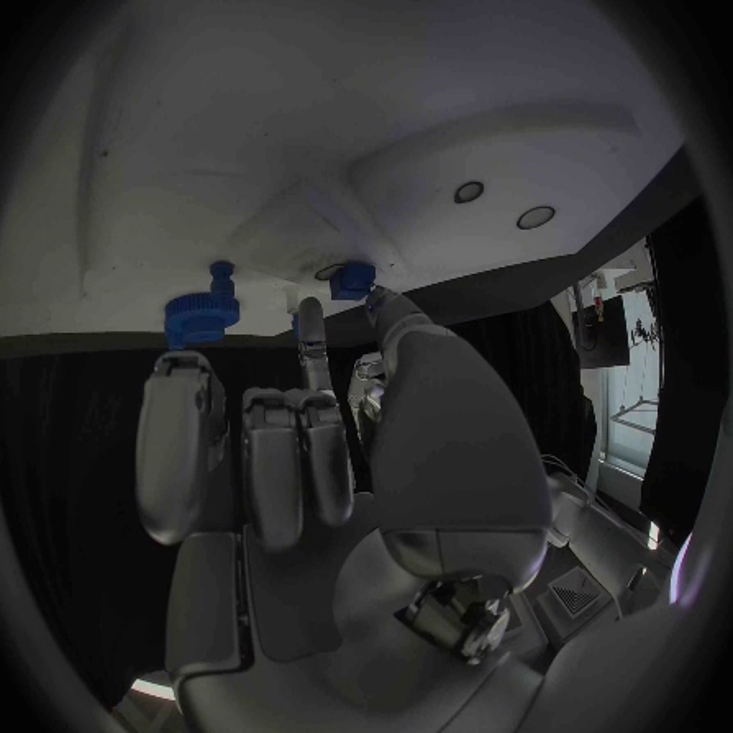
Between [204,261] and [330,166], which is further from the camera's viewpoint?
[204,261]

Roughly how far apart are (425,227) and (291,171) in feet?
0.230

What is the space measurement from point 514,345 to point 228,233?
1542mm

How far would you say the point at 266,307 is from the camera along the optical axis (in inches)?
7.53

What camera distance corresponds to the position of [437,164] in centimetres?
6.3

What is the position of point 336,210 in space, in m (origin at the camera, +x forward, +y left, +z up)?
(0.085, 0.012, 0.054)

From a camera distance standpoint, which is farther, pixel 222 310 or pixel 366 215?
pixel 222 310

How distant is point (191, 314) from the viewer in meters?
0.122

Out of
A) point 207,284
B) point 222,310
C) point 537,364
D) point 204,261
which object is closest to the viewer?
point 204,261

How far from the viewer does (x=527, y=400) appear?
3.899ft

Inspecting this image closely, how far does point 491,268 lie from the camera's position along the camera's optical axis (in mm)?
185

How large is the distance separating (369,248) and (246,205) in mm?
72

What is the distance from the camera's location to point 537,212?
0.086 metres

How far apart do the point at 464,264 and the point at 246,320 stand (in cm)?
22.0

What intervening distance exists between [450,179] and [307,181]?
0.175 feet

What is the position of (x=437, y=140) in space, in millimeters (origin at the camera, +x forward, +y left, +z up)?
(55, -24, 58)

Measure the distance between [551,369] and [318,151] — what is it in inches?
62.79

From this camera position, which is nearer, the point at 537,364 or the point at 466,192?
the point at 466,192

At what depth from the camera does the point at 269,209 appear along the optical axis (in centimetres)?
7.4

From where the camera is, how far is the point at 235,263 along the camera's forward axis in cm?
10.4

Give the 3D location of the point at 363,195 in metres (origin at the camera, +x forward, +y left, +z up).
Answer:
(0.078, 0.001, 0.055)

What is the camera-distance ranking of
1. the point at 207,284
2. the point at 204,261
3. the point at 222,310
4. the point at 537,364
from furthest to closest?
the point at 537,364, the point at 222,310, the point at 207,284, the point at 204,261

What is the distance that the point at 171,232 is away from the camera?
2.40 inches
